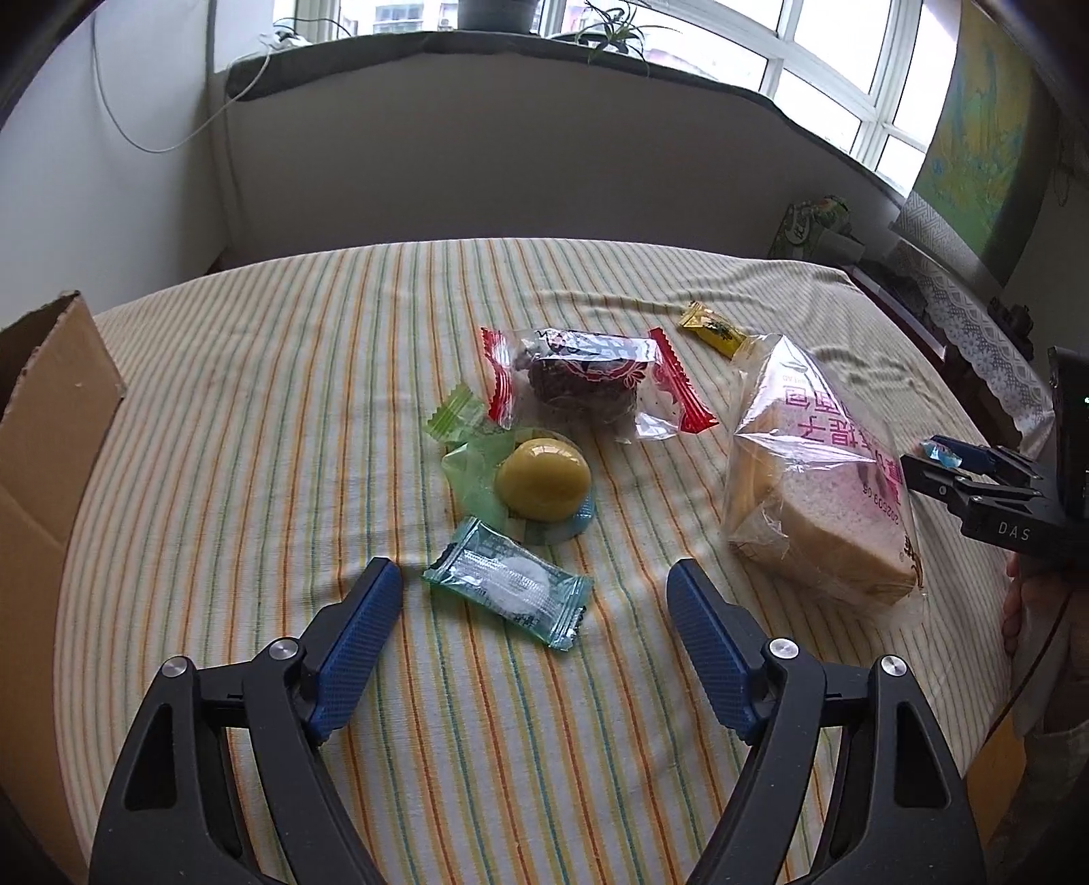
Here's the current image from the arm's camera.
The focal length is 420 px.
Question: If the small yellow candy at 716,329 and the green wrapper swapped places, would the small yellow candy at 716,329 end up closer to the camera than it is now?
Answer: Yes.

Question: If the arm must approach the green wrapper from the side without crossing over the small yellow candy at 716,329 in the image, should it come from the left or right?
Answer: Left.

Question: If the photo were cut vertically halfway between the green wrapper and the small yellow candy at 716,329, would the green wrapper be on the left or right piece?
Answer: Left.

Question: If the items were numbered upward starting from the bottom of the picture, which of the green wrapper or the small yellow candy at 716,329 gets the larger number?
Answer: The small yellow candy.

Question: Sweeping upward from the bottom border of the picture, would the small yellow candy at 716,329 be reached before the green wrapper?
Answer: No.

